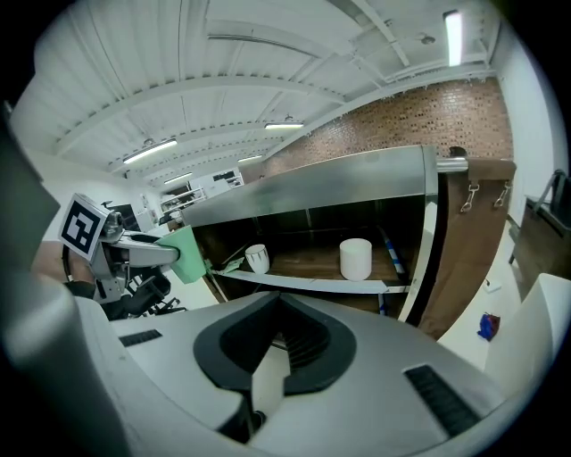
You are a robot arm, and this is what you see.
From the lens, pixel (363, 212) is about 0.597 metres away.
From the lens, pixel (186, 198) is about 4.815 metres away.
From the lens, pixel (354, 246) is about 0.322 metres away.
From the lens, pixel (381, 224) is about 0.554 metres away.
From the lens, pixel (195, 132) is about 2.475 metres away.
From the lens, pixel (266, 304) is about 0.090 metres away.
